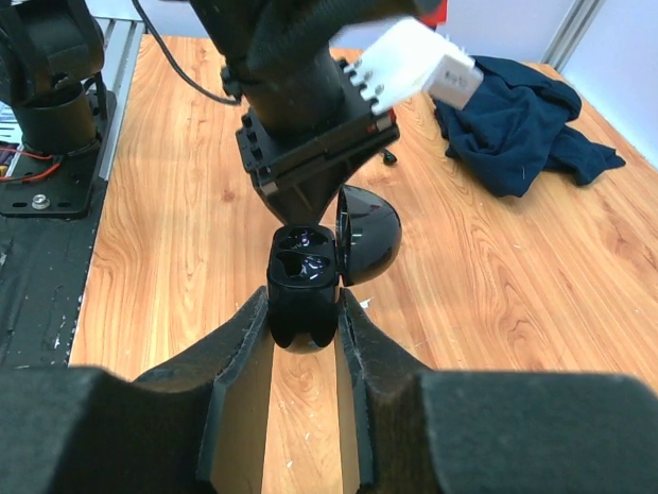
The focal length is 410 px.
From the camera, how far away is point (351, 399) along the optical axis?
0.233ft

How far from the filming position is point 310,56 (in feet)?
0.674

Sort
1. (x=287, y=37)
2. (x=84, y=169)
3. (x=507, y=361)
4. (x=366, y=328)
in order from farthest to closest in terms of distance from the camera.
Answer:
(x=84, y=169)
(x=507, y=361)
(x=287, y=37)
(x=366, y=328)

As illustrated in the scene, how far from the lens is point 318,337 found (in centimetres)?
11.3

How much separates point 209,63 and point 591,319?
1.828 ft

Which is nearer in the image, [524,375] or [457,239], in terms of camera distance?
[524,375]

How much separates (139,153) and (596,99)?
0.731m

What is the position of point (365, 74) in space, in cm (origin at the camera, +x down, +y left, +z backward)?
(-10.9, -2.3, -25.9)

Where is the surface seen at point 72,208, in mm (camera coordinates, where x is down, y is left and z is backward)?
(-34, 228, -360)

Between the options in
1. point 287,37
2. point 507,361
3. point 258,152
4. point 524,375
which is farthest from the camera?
point 507,361

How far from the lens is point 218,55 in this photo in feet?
1.926

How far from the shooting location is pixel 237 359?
0.084 meters

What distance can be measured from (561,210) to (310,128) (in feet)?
1.232

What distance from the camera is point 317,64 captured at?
0.223 m

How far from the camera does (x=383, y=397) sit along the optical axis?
43 mm

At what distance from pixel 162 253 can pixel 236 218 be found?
0.076m

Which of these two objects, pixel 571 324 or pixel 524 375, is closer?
pixel 524 375

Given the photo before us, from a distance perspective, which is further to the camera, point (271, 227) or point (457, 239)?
point (457, 239)

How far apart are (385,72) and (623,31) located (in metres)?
0.639

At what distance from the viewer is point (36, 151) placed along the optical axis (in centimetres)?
38.4

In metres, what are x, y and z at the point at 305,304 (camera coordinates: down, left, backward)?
(0.015, 0.006, -0.108)

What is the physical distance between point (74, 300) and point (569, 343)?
1.362 feet

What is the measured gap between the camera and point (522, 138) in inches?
18.04
